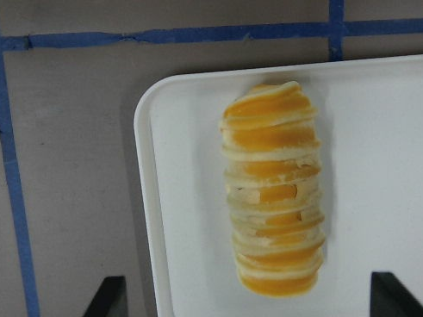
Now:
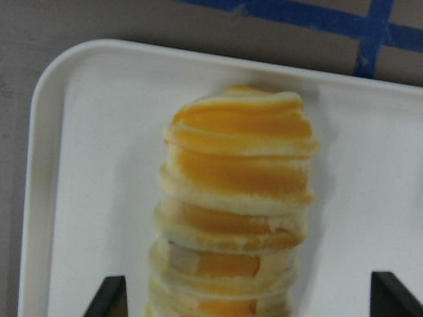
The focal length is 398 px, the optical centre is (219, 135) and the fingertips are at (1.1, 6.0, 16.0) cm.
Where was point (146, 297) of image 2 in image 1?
[230, 229]
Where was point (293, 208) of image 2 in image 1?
[309, 150]
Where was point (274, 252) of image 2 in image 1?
[304, 180]
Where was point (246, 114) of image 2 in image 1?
[267, 100]
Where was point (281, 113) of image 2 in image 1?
[288, 95]
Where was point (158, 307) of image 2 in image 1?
[240, 231]
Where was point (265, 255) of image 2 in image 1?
[299, 182]
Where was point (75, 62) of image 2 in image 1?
[153, 94]
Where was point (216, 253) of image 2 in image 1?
[269, 187]
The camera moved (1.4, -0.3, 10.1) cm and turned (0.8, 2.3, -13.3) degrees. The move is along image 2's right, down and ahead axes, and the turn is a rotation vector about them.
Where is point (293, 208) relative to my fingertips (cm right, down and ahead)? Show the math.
Match in image 1: (309, 150)
Lens distortion: small, but the parallax is too slight for a reliable depth
Depth by eye ≈ 15.7 cm
Right of the camera = (x − centre x) × depth / focal length = (293 − 219) × 15.7 / 398 = 2.9 cm
Down from the camera = (y − centre y) × depth / focal length = (208 − 135) × 15.7 / 398 = 2.9 cm
From the fingertips = (right, down, depth) − fingertips = (2.9, 2.9, 15.7) − (1.1, 6.0, 16.0) = (1.8, -3.1, -0.3) cm
Would the fingertips close on that exact spot? no
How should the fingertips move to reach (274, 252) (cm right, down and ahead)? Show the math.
Match in image 1: (304, 180)
Lens distortion: small
With the camera's turn undone = (304, 180) rotated by (-0.8, -2.3, 13.3) degrees = (275, 202)
Parallax in y = 202 − 252 = -50 px
Pixels from centre = 202 − 135 = 67 px
Depth = (focal length × move down − pixels from centre × move ahead) / parallax = (398 × (-0.3) − 67 × 10.1) / (-50) = (-119.4 − 676.7) / (-50) = -796.1 / (-50) = 15.9 cm
Right of the camera = (x − centre x) × depth / focal length = (274 − 219) × 15.9 / 398 = 2.2 cm
Down from the camera = (y − centre y) × depth / focal length = (252 − 135) × 15.9 / 398 = 4.7 cm
From the fingertips = (right, down, depth) − fingertips = (2.2, 4.7, 15.9) − (1.1, 6.0, 16.0) = (1.1, -1.3, -0.1) cm
Would the fingertips close on that exact spot? maybe
